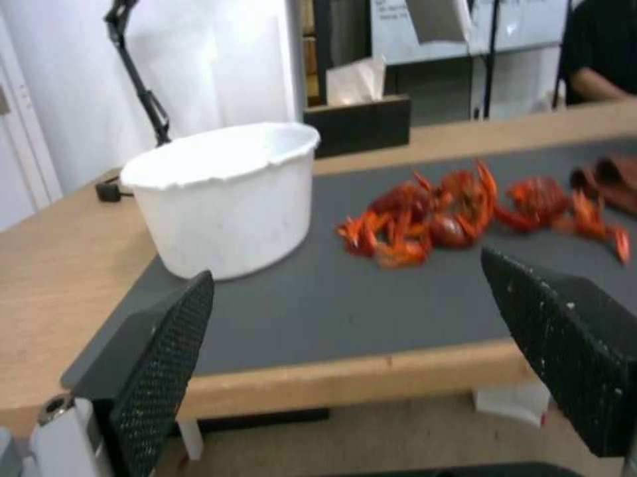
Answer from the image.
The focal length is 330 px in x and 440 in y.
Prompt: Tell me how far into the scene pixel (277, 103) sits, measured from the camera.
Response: It's roughly 32.6 inches from the lens.

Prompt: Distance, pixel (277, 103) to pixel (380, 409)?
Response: It's about 31.6 inches.

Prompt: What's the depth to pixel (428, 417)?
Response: Approximately 41.2 inches.

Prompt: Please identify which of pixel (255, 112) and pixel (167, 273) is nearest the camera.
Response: Pixel (167, 273).

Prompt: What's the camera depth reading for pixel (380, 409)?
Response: Somewhere near 42.8 inches.

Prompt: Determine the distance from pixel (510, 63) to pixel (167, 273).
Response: 119.1 inches

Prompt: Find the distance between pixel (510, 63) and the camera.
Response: 102.6 inches or so.

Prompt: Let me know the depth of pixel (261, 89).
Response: Its depth is about 32.2 inches.

